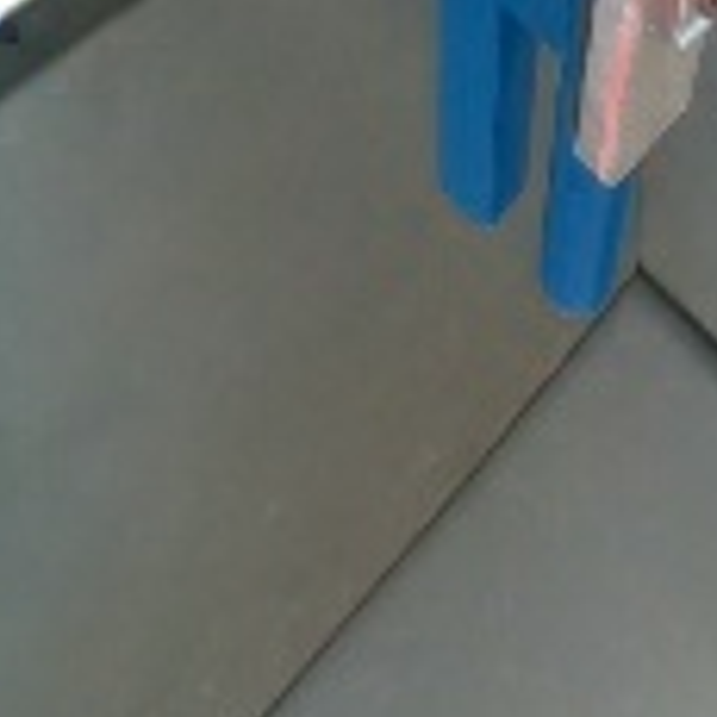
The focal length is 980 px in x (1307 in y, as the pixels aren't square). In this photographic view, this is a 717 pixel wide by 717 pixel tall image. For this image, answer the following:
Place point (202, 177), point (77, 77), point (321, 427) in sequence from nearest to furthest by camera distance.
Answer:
1. point (77, 77)
2. point (202, 177)
3. point (321, 427)

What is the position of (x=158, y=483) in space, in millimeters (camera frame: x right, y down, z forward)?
(-75, 34, 388)

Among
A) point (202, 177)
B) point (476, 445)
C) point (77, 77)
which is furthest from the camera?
point (476, 445)

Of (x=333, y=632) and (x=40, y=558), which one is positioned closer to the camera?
(x=40, y=558)

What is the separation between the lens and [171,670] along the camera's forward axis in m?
0.40

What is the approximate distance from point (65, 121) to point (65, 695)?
15.7 cm

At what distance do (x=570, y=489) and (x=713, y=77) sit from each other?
0.17 meters

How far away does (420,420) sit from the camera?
0.44 metres

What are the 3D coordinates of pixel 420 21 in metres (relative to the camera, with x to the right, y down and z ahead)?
(0.028, -0.111, 0.420)

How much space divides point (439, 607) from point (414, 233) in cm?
12.3

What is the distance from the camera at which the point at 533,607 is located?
43.3 cm

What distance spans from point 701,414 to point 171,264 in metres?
0.26

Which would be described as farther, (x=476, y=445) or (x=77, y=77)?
(x=476, y=445)

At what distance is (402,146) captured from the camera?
0.42m

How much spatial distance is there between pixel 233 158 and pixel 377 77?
69mm

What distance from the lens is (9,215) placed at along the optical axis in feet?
1.16

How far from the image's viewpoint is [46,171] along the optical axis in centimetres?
35.8

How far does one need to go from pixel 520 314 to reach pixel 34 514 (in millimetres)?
220

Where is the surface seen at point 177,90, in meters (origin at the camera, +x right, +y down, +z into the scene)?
(-0.069, -0.078, 0.376)

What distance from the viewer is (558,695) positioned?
417 millimetres

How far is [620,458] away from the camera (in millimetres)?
458

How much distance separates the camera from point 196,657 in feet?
1.32
